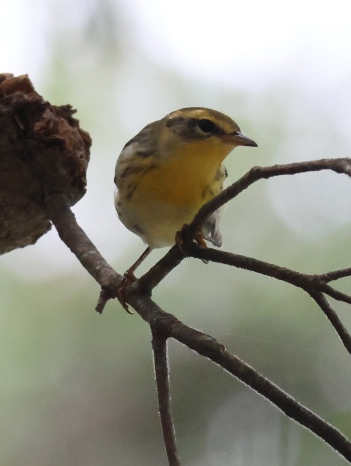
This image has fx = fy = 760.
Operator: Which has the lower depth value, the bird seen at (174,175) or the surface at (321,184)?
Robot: The bird seen at (174,175)
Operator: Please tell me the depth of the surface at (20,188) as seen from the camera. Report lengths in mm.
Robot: 253 millimetres
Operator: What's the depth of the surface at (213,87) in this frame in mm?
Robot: 319 millimetres
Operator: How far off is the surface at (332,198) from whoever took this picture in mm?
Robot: 283 millimetres
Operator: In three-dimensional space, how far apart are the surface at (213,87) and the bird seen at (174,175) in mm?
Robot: 92 millimetres
